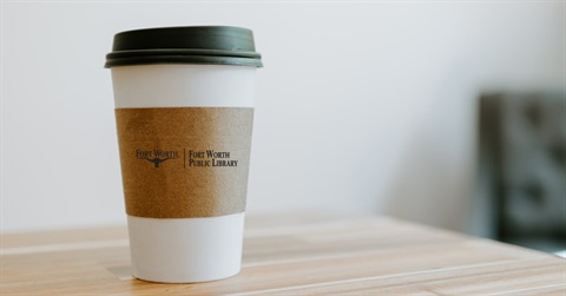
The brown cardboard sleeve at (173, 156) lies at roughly 72 centimetres from the camera.
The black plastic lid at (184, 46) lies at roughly 71 centimetres from the camera.
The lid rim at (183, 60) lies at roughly 71 centimetres from the camera.
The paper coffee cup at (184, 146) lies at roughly 71 centimetres from the camera.
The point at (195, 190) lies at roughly 72 centimetres from the camera.
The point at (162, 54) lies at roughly 71 centimetres from the camera.
